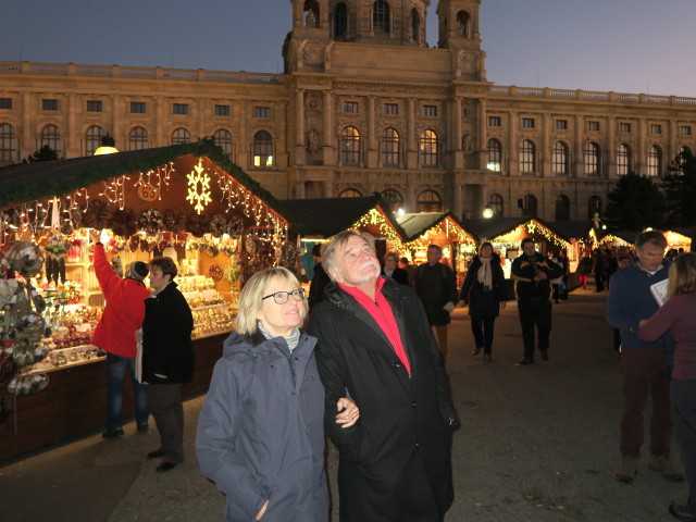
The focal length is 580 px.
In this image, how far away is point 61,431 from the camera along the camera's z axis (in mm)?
5445

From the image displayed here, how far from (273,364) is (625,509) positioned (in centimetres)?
288

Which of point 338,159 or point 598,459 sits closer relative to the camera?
point 598,459

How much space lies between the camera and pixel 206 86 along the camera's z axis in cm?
4150

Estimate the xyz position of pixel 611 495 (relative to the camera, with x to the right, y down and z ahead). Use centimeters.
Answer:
(184, 164, 405)

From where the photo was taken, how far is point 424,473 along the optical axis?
2641 millimetres

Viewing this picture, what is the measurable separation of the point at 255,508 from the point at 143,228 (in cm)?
623

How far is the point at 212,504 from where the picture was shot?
4.06 m

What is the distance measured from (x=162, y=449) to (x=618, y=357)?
6.92 meters

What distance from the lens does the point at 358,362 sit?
262 centimetres

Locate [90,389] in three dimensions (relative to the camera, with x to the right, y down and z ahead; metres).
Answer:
(-2.59, 1.30, 5.84)

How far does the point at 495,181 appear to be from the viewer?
46875mm

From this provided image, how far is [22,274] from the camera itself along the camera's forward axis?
15.9 ft

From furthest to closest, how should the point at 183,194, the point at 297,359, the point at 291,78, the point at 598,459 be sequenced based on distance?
the point at 291,78 > the point at 183,194 > the point at 598,459 > the point at 297,359

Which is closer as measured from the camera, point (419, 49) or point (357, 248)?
point (357, 248)

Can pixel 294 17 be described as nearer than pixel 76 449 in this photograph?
No

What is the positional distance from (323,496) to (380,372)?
57 cm

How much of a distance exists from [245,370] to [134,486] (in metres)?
2.69

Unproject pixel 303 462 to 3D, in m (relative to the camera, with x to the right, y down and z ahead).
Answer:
(-0.18, 0.81, 2.34)

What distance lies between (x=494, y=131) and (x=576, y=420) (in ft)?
143

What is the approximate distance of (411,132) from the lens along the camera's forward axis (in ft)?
139

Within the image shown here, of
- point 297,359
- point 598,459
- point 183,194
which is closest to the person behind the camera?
point 297,359

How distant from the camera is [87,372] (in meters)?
5.79
